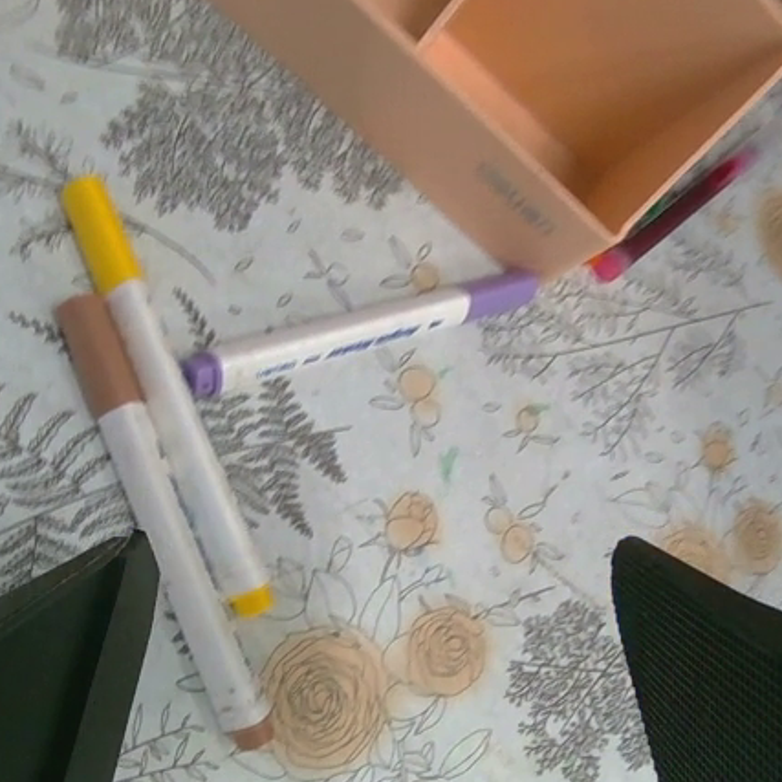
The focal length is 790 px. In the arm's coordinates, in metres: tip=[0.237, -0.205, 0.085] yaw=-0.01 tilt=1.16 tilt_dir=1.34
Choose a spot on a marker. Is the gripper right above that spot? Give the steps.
Marker: pixel (233, 557)
Where the gripper would land: (268, 569)
Gap right in the image: about -0.009 m
Gap up in the image: about 0.003 m
Image right, in the arm's axes = (cos(yaw), sin(yaw)) = (cos(-0.01), sin(-0.01)) = (1.000, -0.010)
Image up, in the arm's axes = (-sin(yaw), cos(yaw)) = (0.010, 1.000)
Move = gap right * image right + gap up * image up = -0.009 * (1.000, -0.010) + 0.003 * (0.010, 1.000) = (-0.009, 0.003) m
Goal = tip + move = (0.237, -0.205) + (-0.009, 0.003) = (0.228, -0.202) m
Distance to move = sqrt((-0.009)^2 + 0.003^2) = 0.009 m
Lined up (within 0.02 m)? 0.009 < 0.02, so yes
